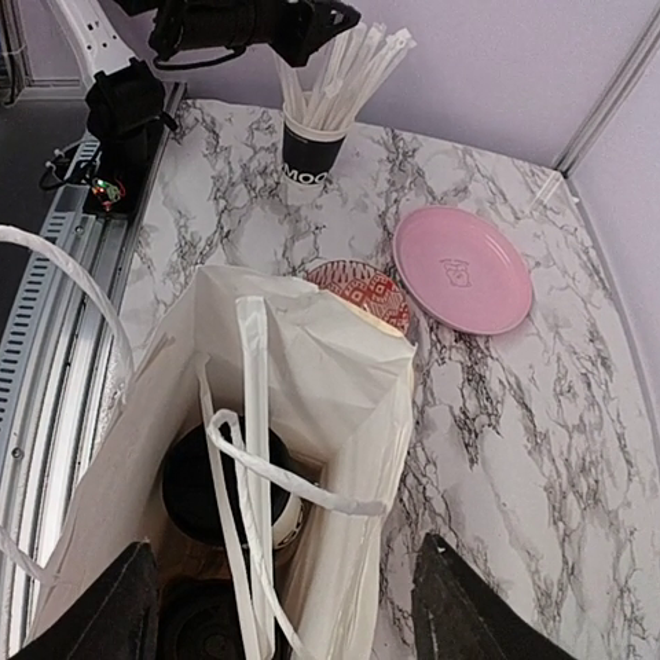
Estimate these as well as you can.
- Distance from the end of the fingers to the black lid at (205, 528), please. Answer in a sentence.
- Distance from the claw tips to the black lid at (205, 528) is estimated at 19.2 cm.
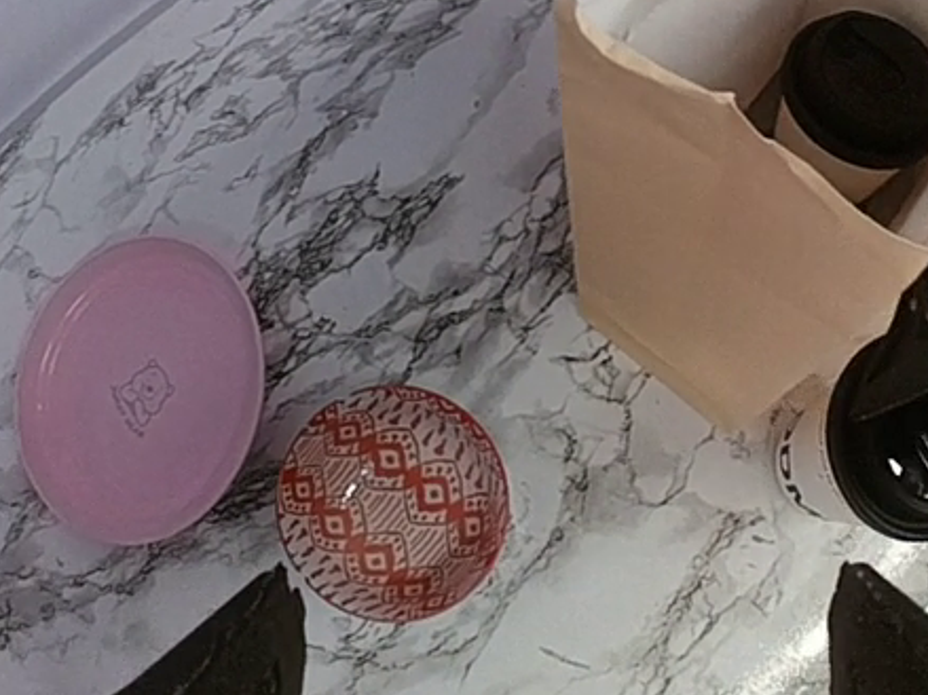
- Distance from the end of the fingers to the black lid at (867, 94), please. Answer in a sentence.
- Distance from the claw tips to the black lid at (867, 94) is estimated at 28.9 cm.
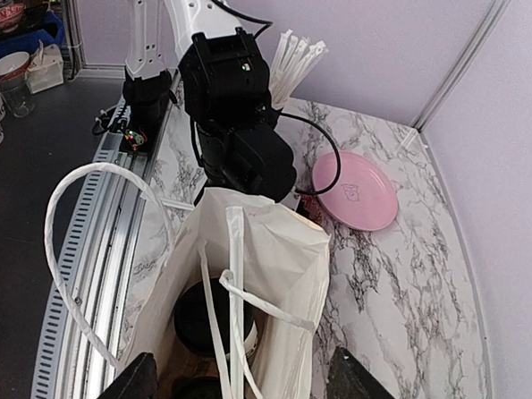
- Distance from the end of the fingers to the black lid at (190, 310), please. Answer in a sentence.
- Distance from the claw tips to the black lid at (190, 310) is estimated at 22.5 cm.
